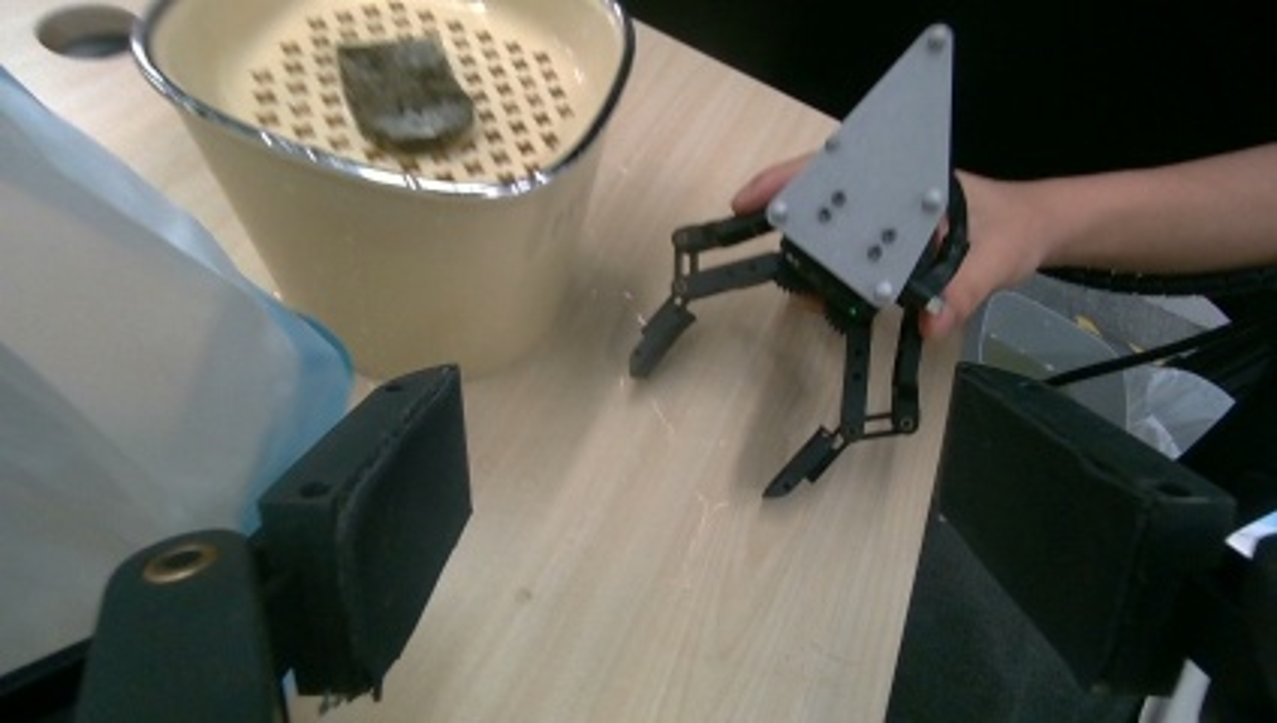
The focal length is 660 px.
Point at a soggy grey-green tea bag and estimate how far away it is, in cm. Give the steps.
Position in the image: (411, 103)
Opposite edges: (348, 101), (462, 89)
Span in the image = sqrt((462 - 348)**2 + (101 - 89)**2) = 115 px
Real span ~ 3.9 cm
Depth = focal length * real span / span in the image = 660 * 3.9 / 115 = 22.4 cm
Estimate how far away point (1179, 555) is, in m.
0.063
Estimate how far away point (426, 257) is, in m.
0.216
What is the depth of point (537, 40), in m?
0.271
